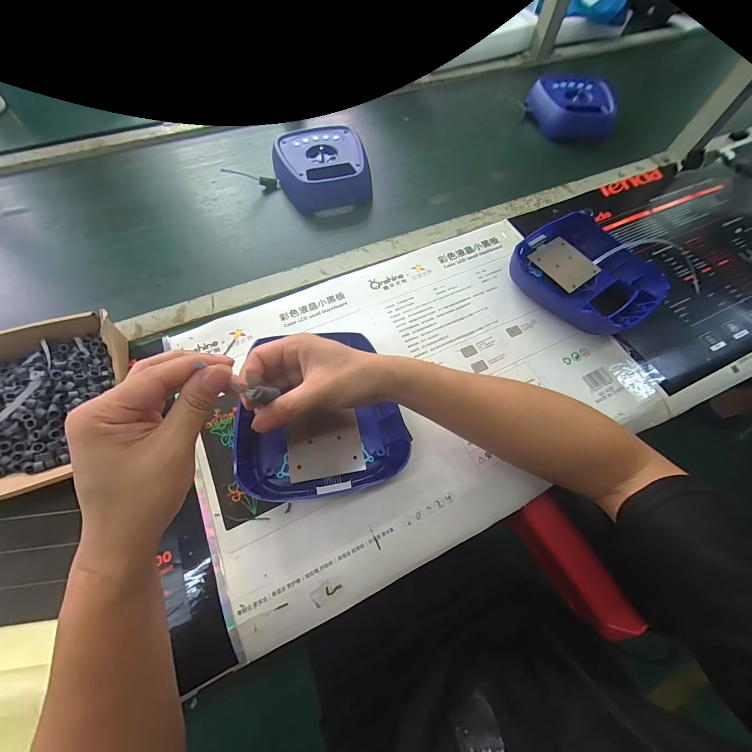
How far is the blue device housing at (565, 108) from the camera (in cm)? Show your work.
Edges: (524, 108), (617, 108)
True size ≈ 19.9 cm
Size in the image = 617 − 524 = 93 px
Focal length ≈ 320 px
Distance from the camera = focal length × true size ÷ size in the image = 320 × 19.9 ÷ 93 = 68.5 cm
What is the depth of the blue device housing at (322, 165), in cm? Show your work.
Edges: (276, 179), (368, 160)
True size ≈ 16.3 cm
Size in the image = √((368 − 276)² + (179 − 160)²) = 94 px
Distance from the camera = focal length × true size ÷ size in the image = 320 × 16.3 ÷ 94 = 55.5 cm
